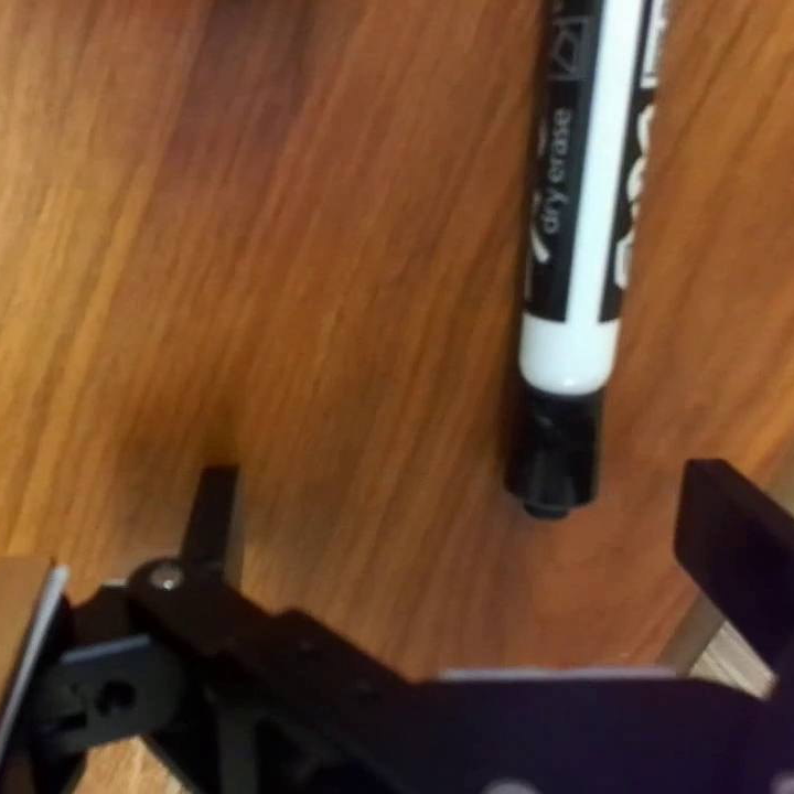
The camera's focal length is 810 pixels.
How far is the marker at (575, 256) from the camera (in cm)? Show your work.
True span ≈ 1.8 cm
Edge pixels: (526, 251), (629, 262)
Span in pixels = √((629 - 526)² + (262 - 251)²) = 104 px
Depth = focal length · true span / span in pixels = 810 · 1.8 / 104 = 14.0 cm
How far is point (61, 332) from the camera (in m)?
0.144
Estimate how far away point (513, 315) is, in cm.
15.7
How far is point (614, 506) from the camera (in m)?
0.177
